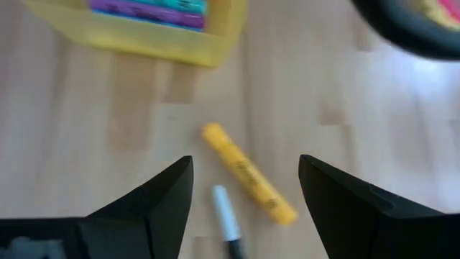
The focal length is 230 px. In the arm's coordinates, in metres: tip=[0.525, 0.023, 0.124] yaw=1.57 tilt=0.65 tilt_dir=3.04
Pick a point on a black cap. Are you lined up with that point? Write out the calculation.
Black cap: at (235, 249)
Where the gripper would land if it went straight down: (230, 183)
Error right in the image ≈ 0.004 m
Error up in the image ≈ -0.057 m
Image right, in the arm's axes = (cos(yaw), sin(yaw)) = (cos(1.57), sin(1.57)) = (0.001, 1.000)
Image up, in the arm's axes = (-sin(yaw), cos(yaw)) = (-1.000, 0.001)
Move = error right × image right + error up × image up = 0.004 × (0.001, 1.000) + (-0.057) × (-1.000, 0.001) = (0.057, 0.004) m
New position = tip + move = (0.525, 0.023) + (0.057, 0.004) = (0.582, 0.027) m
Length of the move = √(0.057² + 0.004²) = 0.057 m
Lined up (within 0.02 m)? 0.057 ≥ 0.02, so no
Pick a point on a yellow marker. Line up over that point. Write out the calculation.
Yellow marker: at (248, 173)
Where the gripper would land if it went straight down: (230, 183)
Error right in the image ≈ 0.016 m
Error up in the image ≈ 0.009 m
Image right, in the arm's axes = (cos(yaw), sin(yaw)) = (cos(1.57), sin(1.57)) = (0.001, 1.000)
Image up, in the arm's axes = (-sin(yaw), cos(yaw)) = (-1.000, 0.001)
Move = error right × image right + error up × image up = 0.016 × (0.001, 1.000) + 0.009 × (-1.000, 0.001) = (-0.009, 0.016) m
New position = tip + move = (0.525, 0.023) + (-0.009, 0.016) = (0.516, 0.039) m
Length of the move = √((-0.009)² + 0.016²) = 0.018 m
Lined up before moving (within 0.02 m)? 0.018 < 0.02, so yes
